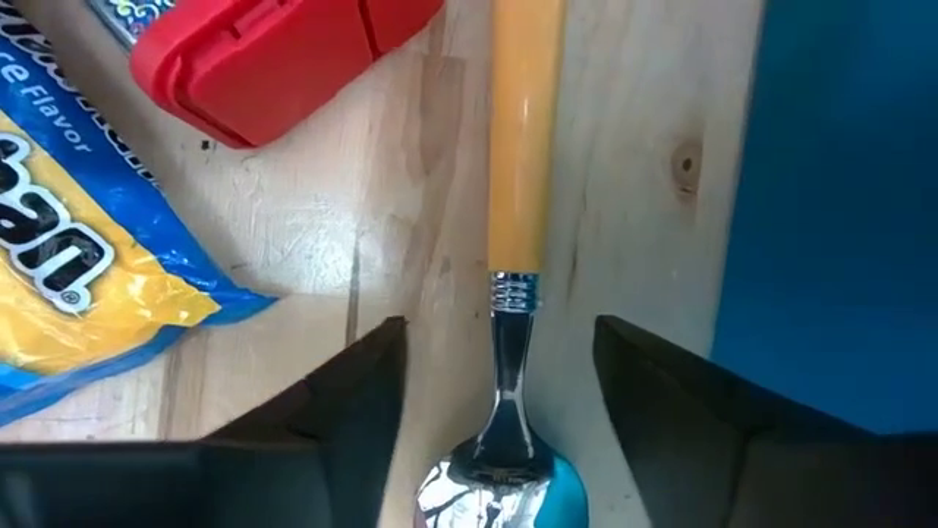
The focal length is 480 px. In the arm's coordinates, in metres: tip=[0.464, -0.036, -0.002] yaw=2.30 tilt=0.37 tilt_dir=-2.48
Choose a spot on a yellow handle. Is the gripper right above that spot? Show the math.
Yellow handle: at (523, 162)
Going straight down, the gripper lands at: (512, 343)
Gap right in the picture ≈ 0.001 m
Gap up in the picture ≈ 0.039 m
Picture right, in the arm's axes = (cos(yaw), sin(yaw)) = (cos(2.30), sin(2.30)) = (-0.666, 0.746)
Picture up, in the arm's axes = (-sin(yaw), cos(yaw)) = (-0.746, -0.666)
Move = gap right × picture right + gap up × picture up = 0.001 × (-0.666, 0.746) + 0.039 × (-0.746, -0.666) = (-0.030, -0.025) m
New position = tip + move = (0.464, -0.036) + (-0.030, -0.025) = (0.434, -0.061) m
Distance to move = √((-0.030)² + (-0.025)²) = 0.039 m
Lined up (within 0.02 m)? 0.039 ≥ 0.02, so no
